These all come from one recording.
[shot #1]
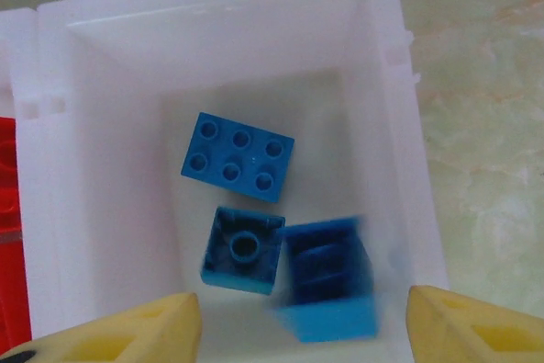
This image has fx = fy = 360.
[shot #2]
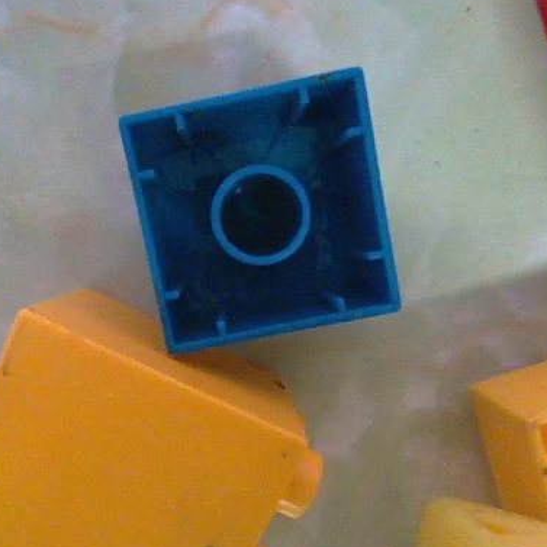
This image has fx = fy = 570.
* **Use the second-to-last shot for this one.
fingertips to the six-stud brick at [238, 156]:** 0.092 m.
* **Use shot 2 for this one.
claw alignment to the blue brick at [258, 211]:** Right 0.006 m, then up 0.041 m.
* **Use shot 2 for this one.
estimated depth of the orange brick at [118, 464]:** 0.065 m.
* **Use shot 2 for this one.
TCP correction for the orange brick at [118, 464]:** Left 0.011 m, then up 0.025 m.
